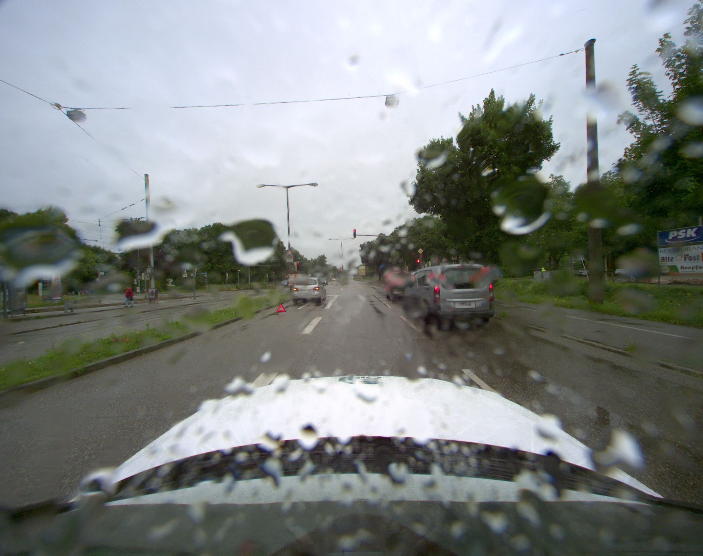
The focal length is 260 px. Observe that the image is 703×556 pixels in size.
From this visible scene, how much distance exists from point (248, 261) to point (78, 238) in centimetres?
3347

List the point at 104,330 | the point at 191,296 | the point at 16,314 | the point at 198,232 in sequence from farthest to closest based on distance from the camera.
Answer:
the point at 198,232, the point at 191,296, the point at 16,314, the point at 104,330

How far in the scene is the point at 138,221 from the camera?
244 ft

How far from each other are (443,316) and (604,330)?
3748 millimetres

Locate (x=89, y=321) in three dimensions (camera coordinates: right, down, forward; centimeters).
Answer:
(-1355, 227, 1334)

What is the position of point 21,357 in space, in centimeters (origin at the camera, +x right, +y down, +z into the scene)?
(-586, 139, 460)

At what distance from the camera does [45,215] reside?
161 feet

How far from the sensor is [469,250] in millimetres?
18545

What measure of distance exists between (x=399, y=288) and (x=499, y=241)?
664 cm

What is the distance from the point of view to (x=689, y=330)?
5.98 metres

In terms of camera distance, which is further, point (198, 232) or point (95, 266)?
point (198, 232)

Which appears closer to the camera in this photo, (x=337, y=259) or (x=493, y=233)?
(x=493, y=233)

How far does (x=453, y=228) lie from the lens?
18.2 meters

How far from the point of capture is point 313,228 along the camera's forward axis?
24.2 metres

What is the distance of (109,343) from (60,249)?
64901 mm

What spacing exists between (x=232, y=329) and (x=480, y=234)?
15.0 m

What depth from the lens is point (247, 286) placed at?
210ft

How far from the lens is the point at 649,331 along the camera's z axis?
19.7 ft

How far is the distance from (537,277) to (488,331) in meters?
22.3

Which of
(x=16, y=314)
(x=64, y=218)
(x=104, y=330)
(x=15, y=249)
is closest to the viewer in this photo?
(x=104, y=330)

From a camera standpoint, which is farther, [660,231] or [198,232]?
[198,232]

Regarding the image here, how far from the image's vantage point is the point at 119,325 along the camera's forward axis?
7179 millimetres

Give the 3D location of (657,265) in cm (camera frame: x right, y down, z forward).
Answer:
(1668, -60, 1456)
